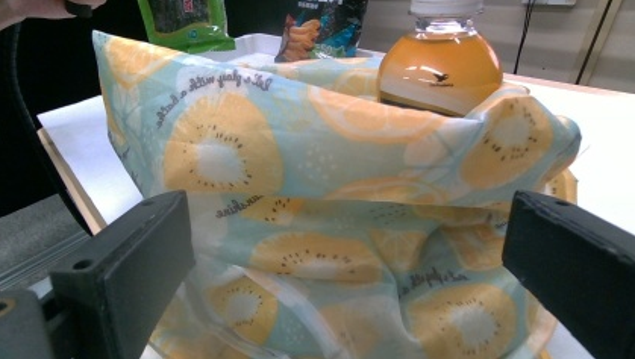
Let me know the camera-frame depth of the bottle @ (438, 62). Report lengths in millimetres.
147 millimeters or so.

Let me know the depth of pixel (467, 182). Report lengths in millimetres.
97 millimeters or so.

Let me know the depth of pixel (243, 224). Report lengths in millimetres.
97 millimeters or so.

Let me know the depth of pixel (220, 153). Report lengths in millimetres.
90 millimeters or so.

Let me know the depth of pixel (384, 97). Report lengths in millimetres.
167 millimeters or so.

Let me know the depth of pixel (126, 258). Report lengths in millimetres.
61 millimeters or so.

